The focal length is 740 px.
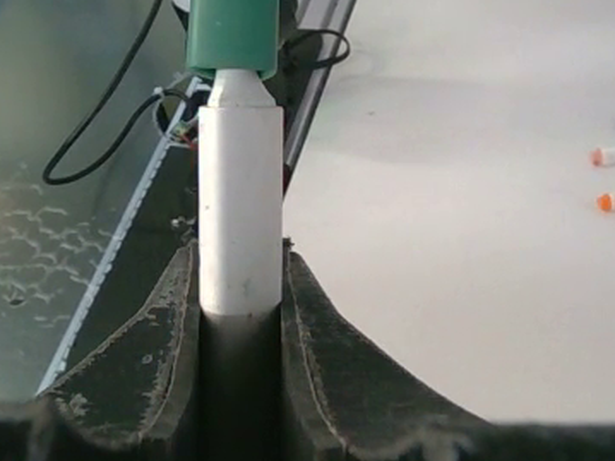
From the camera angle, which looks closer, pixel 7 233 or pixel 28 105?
pixel 7 233

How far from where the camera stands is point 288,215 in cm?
60.1

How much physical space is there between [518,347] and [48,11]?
2.085 ft

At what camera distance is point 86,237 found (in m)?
0.62

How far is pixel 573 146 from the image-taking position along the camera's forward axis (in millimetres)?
584

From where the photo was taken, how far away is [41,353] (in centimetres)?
56.7

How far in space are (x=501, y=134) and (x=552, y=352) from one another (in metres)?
0.19

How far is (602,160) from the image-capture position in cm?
56.7

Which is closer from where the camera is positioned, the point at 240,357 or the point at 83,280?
the point at 240,357

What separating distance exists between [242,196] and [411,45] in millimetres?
609

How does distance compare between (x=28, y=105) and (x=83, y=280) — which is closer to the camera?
(x=83, y=280)

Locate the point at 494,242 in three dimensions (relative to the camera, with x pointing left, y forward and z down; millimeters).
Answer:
(-134, 552, 8)

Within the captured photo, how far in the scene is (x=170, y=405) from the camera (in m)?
0.08

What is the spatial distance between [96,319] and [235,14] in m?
0.51

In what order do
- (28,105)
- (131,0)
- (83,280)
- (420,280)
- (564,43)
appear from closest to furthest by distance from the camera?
(420,280)
(83,280)
(564,43)
(28,105)
(131,0)

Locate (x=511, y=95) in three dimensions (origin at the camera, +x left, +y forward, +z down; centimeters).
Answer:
(-16.8, 62.4, -11.3)

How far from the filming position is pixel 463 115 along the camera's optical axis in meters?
0.62

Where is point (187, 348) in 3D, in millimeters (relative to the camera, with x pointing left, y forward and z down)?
(16, 95, 15)

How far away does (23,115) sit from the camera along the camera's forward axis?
73.1 cm

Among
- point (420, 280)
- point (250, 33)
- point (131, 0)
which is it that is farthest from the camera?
point (131, 0)

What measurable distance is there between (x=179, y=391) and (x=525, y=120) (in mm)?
569

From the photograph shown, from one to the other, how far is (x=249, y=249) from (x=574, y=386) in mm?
429

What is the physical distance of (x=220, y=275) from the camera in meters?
0.10
